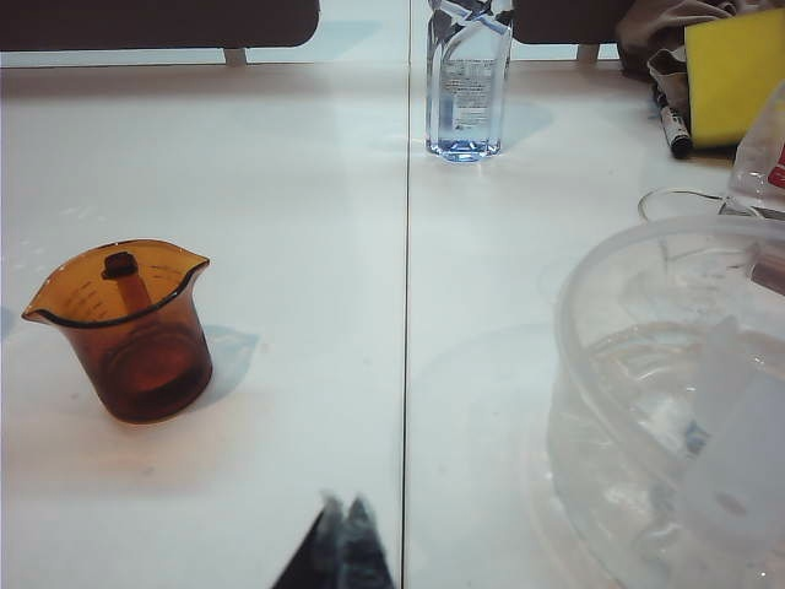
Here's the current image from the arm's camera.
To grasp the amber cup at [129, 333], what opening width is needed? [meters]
0.066 meters

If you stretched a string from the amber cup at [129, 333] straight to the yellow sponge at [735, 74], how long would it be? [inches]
18.0 inches

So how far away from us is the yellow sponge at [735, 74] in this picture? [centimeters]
42.9 centimeters

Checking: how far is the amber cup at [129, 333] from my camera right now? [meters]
0.215 meters

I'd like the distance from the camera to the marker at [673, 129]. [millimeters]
456 millimeters

